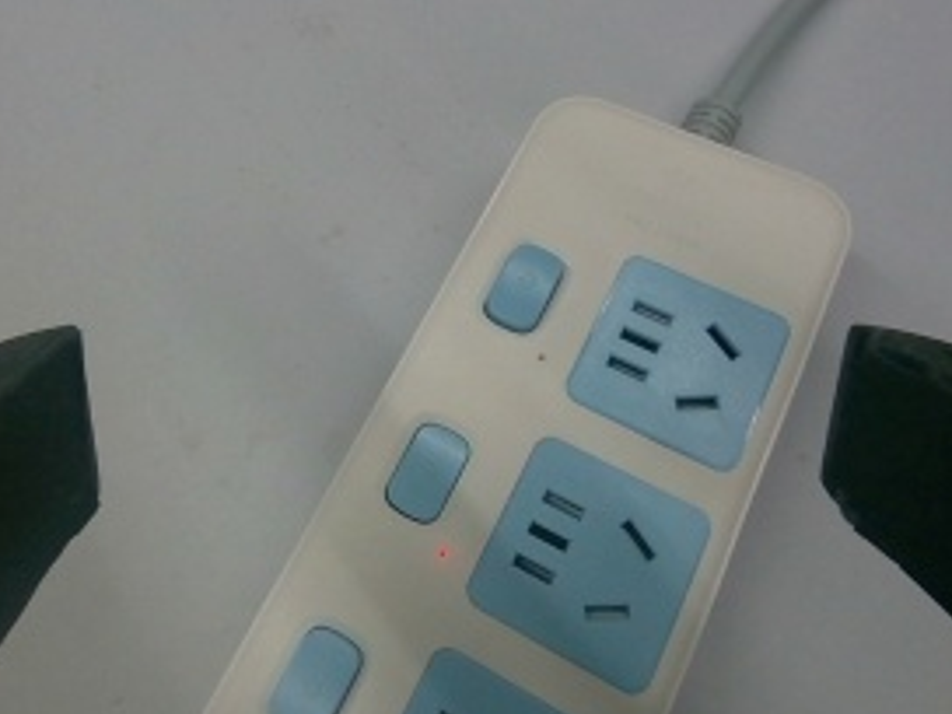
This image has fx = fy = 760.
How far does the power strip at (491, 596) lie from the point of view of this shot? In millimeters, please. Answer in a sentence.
In this image, the depth of the power strip at (491, 596) is roughly 134 millimeters.
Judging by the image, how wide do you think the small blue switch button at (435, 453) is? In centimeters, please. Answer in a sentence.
The physical width of the small blue switch button at (435, 453) comes out to 1.1 centimeters.
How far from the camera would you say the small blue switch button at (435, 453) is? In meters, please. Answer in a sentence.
The small blue switch button at (435, 453) sits 0.145 meters from the camera.
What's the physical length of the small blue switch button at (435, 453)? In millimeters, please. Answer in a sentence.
Lengthwise, the small blue switch button at (435, 453) comes in at around 18 millimeters.
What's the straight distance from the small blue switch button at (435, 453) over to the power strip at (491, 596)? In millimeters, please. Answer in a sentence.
The Euclidean distance from the small blue switch button at (435, 453) to the power strip at (491, 596) measures 27 millimeters.
